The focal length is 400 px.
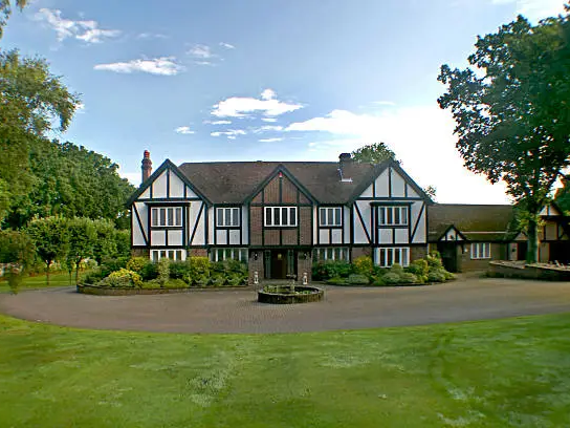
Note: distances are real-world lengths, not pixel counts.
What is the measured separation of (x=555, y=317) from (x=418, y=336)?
5575 millimetres

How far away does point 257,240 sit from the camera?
2857 cm

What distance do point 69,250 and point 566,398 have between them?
28.4 metres

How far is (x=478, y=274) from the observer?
109 feet

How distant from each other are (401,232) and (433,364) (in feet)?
74.5

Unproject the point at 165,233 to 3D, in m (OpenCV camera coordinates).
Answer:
(-8.52, 1.38, 28.40)

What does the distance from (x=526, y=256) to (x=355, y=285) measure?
1866 centimetres

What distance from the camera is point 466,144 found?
2478cm

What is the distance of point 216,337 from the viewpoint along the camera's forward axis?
11.9 meters

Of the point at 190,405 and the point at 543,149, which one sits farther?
the point at 543,149

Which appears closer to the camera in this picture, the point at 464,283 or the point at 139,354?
the point at 139,354

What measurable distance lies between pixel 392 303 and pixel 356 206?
12706 millimetres

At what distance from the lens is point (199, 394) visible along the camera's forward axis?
7.22 m

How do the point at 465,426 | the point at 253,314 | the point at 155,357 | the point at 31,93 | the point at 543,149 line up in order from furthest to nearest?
the point at 543,149, the point at 253,314, the point at 31,93, the point at 155,357, the point at 465,426

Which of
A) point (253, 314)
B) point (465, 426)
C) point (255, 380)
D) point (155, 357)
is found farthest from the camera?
point (253, 314)

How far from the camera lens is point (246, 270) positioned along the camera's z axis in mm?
27551

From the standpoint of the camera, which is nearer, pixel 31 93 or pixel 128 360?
pixel 128 360

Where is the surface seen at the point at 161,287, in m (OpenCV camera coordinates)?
(-7.28, 4.36, 23.62)

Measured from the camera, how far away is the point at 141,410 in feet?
21.5

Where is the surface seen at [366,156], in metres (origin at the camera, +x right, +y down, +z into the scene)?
(11.61, -8.19, 58.40)

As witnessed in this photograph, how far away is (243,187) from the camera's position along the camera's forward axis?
32.1m

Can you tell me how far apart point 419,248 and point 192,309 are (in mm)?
19794

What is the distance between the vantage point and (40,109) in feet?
40.9
